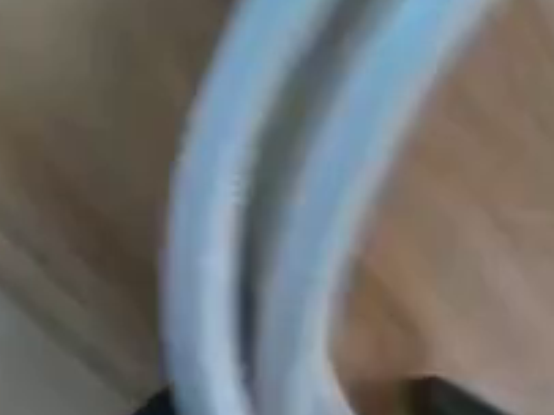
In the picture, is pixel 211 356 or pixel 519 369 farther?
pixel 519 369

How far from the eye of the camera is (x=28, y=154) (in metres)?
0.089

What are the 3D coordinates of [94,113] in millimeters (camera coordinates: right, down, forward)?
(-18, -9, 88)

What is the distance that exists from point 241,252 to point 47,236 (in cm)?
2.2

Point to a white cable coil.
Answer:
(249,208)

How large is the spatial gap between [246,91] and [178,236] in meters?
0.016

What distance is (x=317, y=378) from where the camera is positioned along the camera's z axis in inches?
3.72

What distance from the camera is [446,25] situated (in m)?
0.079

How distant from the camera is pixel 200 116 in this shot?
3.18 inches

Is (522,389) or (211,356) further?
(522,389)

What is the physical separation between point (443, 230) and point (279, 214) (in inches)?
0.93

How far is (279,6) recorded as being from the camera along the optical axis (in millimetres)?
78

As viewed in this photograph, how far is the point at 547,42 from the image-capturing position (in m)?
0.090

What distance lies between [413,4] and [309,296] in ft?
0.096

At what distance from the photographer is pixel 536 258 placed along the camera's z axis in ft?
0.339

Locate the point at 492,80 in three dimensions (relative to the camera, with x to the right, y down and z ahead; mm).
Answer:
(22, -13, 91)

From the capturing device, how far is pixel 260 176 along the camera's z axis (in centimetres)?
8.5
